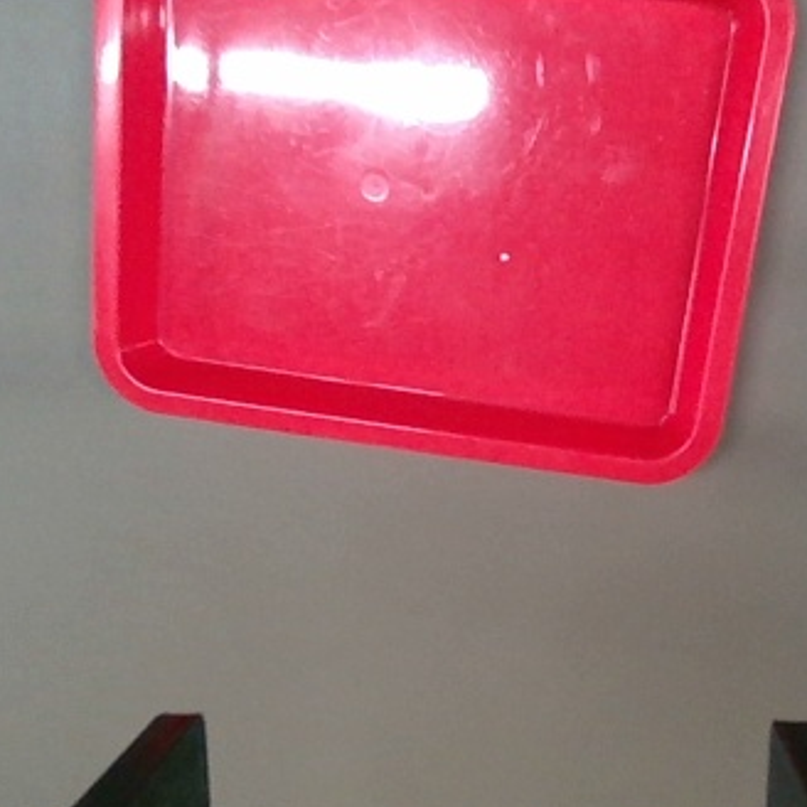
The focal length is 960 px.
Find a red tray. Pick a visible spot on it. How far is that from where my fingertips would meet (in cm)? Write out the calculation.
Where the fingertips would meet: pixel (489, 777), depth ≈ 16.4 cm
Red tray: pixel (444, 210), depth ≈ 49.9 cm
Ahead = object depth − fingertip depth = 49.9 − 16.4 = 33.5 cm
Right of the fingertips ≈ -4.5 cm
Down from the fingertips ≈ -17.0 cm
Distance = √(ahead² + right² + down²) = √(33.5² + (-4.5)² + (-17.0)²) = 37.8 cm
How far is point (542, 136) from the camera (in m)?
0.487
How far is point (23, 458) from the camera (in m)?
0.551
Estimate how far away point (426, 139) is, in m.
0.490
